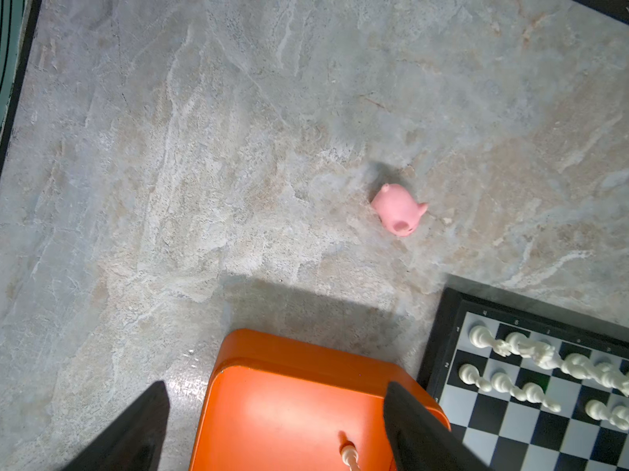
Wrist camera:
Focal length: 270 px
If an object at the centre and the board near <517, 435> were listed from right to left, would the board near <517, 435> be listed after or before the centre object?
Before.
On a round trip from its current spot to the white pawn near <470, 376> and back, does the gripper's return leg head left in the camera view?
Yes.
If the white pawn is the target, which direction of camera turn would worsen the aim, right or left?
Left.
